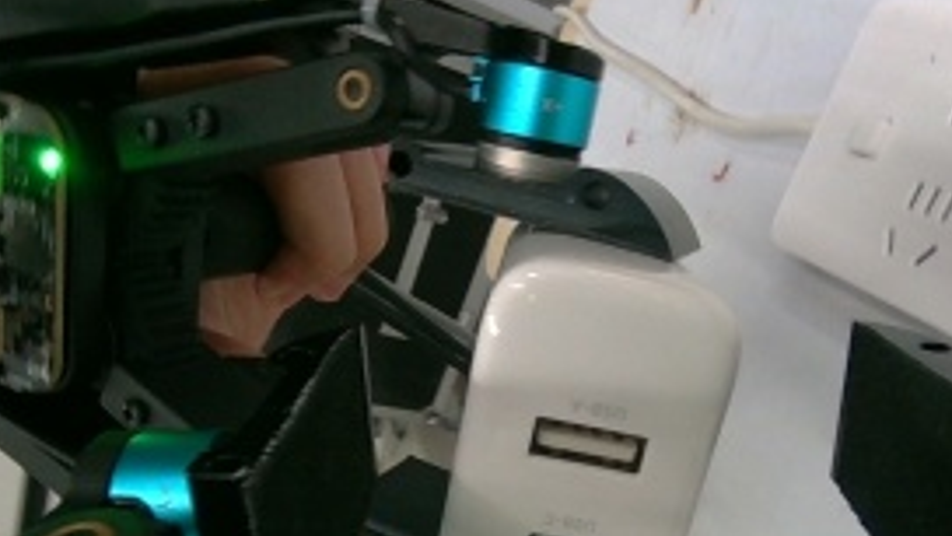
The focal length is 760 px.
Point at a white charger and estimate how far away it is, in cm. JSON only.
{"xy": [607, 341], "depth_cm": 10.8}
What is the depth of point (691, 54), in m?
0.392
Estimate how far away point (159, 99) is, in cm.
12.2
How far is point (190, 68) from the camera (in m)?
0.124
